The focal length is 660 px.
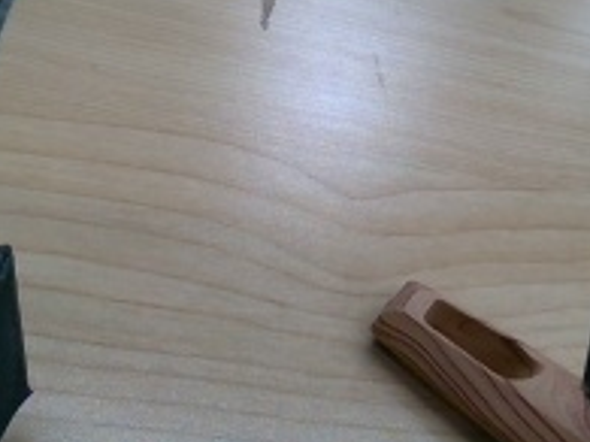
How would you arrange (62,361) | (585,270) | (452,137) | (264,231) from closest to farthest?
(62,361)
(264,231)
(585,270)
(452,137)

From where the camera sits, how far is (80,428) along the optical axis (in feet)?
0.35

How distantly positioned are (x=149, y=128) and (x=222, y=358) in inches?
2.56

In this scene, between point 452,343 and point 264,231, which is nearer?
point 452,343

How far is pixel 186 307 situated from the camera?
13.0 cm

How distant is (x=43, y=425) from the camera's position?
107 mm

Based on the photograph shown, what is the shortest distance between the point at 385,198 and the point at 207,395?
7.3 centimetres

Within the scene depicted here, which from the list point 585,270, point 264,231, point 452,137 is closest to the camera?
point 264,231

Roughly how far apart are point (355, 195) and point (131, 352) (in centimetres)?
7.1

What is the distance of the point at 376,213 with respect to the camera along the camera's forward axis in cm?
16.3

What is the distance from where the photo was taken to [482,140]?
0.639ft

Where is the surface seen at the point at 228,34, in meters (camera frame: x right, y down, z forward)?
(-0.020, -0.054, 0.196)

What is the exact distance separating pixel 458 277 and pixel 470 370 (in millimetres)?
36

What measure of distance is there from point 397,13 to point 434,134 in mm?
60

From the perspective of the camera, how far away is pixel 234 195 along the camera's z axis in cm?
15.4

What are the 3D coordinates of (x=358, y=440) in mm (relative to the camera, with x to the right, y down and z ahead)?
(12, 41, 121)

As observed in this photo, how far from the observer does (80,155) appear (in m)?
0.15

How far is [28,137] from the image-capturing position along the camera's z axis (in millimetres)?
149

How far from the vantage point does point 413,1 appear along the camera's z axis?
237mm

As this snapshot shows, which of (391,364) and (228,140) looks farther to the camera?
(228,140)

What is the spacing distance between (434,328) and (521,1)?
0.18m

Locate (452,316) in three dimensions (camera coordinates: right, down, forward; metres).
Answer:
(0.030, 0.019, 0.130)

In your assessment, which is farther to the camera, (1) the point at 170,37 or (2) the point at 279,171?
(1) the point at 170,37
